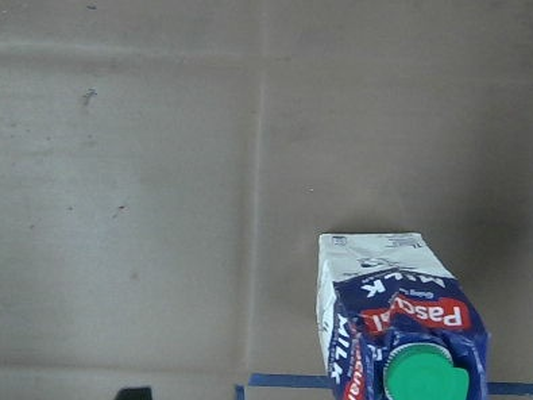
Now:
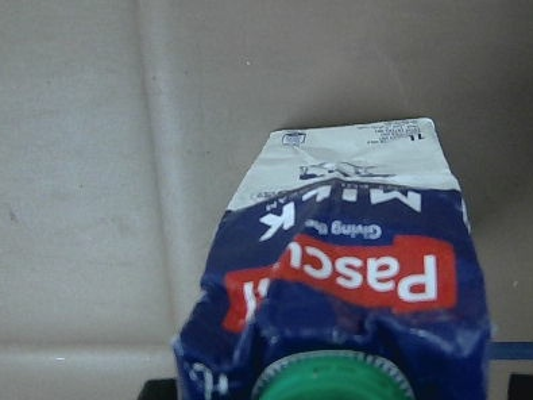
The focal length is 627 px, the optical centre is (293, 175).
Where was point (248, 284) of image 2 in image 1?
[375, 316]
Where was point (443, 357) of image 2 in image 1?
[468, 346]
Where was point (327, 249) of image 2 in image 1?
[410, 301]
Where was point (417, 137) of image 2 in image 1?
[417, 245]
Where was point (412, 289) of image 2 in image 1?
[450, 321]
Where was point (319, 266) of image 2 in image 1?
[409, 309]
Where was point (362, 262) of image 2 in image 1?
[426, 308]
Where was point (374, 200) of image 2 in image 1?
[423, 281]
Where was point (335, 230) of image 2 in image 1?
[412, 293]
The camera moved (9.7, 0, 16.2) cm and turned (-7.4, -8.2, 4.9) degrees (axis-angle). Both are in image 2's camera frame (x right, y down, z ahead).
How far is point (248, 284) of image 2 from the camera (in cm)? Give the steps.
In image 1: (375, 316)
Lens distortion: small
Corrected for the turn = (375, 316) rotated by (7.4, 8.2, -4.9) degrees = (475, 224)
Shift in x = 475 - 248 = 227 px
Pixels from centre = 475 - 293 = 182 px
Depth = (focal length * move right - pixels from centre * move ahead) / shift = (627 * 9.7 - 182 * 16.2) / 227 = (6081.9 - 2948.4) / 227 = 3133.5 / 227 = 13.8 cm
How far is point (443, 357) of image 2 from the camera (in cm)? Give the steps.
In image 1: (468, 346)
Lens distortion: small
Corrected for the turn = (468, 346) rotated by (7.4, 8.2, -4.9) degrees = (575, 248)
Shift in x = 575 - 443 = 132 px
Pixels from centre = 575 - 293 = 282 px
Depth = (focal length * move right - pixels from centre * move ahead) / shift = (627 * 9.7 - 282 * 16.2) / 132 = (6081.9 - 4568.4) / 132 = 1513.5 / 132 = 11.5 cm
